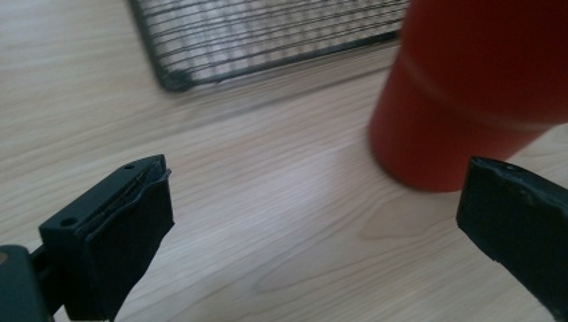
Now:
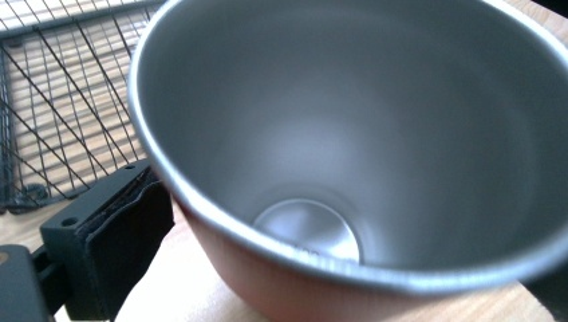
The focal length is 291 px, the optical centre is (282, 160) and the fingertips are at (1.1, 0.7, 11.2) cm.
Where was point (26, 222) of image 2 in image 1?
[175, 99]
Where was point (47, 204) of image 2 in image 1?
[191, 86]
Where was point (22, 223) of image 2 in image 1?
[172, 99]
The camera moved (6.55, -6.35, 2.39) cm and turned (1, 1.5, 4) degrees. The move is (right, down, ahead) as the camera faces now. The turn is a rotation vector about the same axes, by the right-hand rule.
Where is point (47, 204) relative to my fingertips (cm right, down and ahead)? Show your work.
Same point in image 1: (191, 86)
Lens distortion: small
Without the rotation = (191, 86) rotated by (-1, -1.5, -4) degrees = (178, 98)
Shift in x = 178 − 47 = 131 px
Pixels from centre = 178 − 282 = -104 px
Depth = (focal length × move right − pixels from centre × move ahead) ÷ shift = (291 × 6.55 − (-104) × 2.39) ÷ 131 = (1906.05 − (-248.56)) ÷ 131 = 2154.61 ÷ 131 = 16.4 cm
Right of the camera ≈ -13.4 cm
Down from the camera ≈ 2.5 cm
From the fingertips = (right, down, depth) − fingertips = (-13.4, 2.5, 16.4) − (1.1, 0.7, 11.2) = (-14.5, 1.8, 5.2) cm
Between the fingers? no
